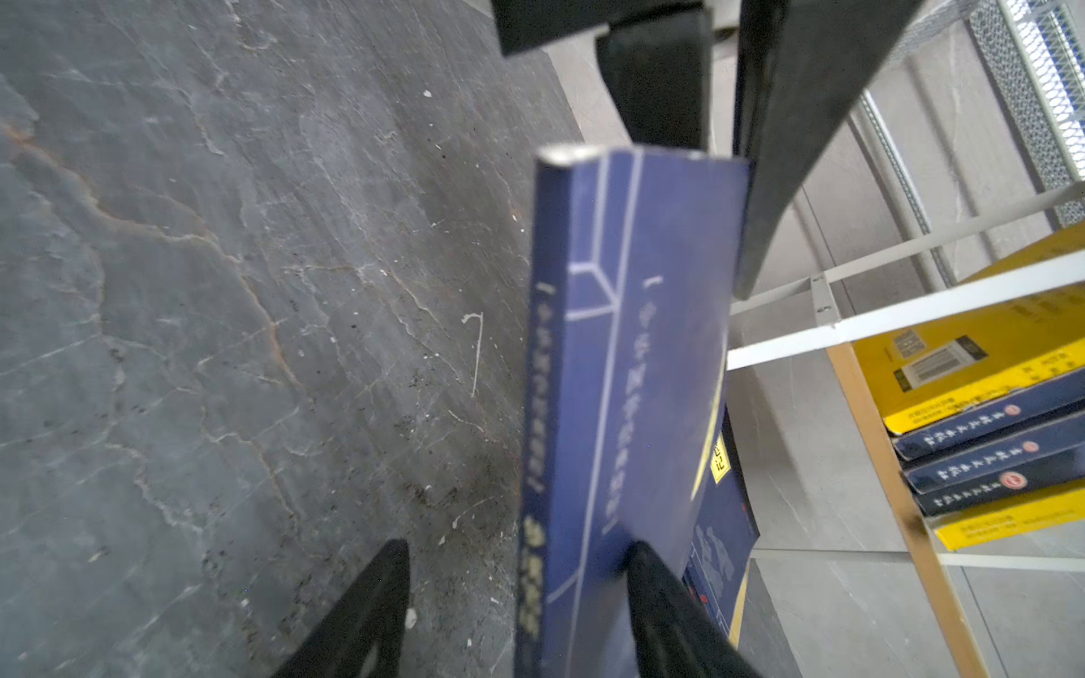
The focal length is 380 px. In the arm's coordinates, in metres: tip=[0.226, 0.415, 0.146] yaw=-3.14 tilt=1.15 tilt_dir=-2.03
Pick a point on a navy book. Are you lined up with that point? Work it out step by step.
Navy book: at (962, 457)
Where the gripper would land if lowered vertically: (308, 558)
Gap right in the picture ≈ 0.233 m
Gap up in the picture ≈ 0.042 m
Picture right, in the arm's axes = (cos(yaw), sin(yaw)) = (cos(-3.14), sin(-3.14)) = (-1.000, -0.002)
Picture up, in the arm's axes = (-sin(yaw), cos(yaw)) = (0.002, -1.000)
Move = gap right × picture right + gap up × picture up = 0.233 × (-1.000, -0.002) + 0.042 × (0.002, -1.000) = (-0.233, -0.042) m
Goal = tip + move = (0.226, 0.415) + (-0.233, -0.042) = (-0.007, 0.373) m
Distance to move = √((-0.233)² + (-0.042)²) = 0.237 m
Lined up (within 0.02 m)? 0.237 ≥ 0.02, so no
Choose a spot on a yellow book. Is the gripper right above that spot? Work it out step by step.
Yellow book: at (955, 530)
Where the gripper would land if lowered vertically: (308, 558)
Gap right in the picture ≈ 0.244 m
Gap up in the picture ≈ 0.011 m
Picture right, in the arm's axes = (cos(yaw), sin(yaw)) = (cos(-3.14), sin(-3.14)) = (-1.000, -0.002)
Picture up, in the arm's axes = (-sin(yaw), cos(yaw)) = (0.002, -1.000)
Move = gap right × picture right + gap up × picture up = 0.244 × (-1.000, -0.002) + 0.011 × (0.002, -1.000) = (-0.244, -0.011) m
Goal = tip + move = (0.226, 0.415) + (-0.244, -0.011) = (-0.018, 0.404) m
Distance to move = √((-0.244)² + (-0.011)²) = 0.244 m
Lined up (within 0.02 m)? 0.244 ≥ 0.02, so no
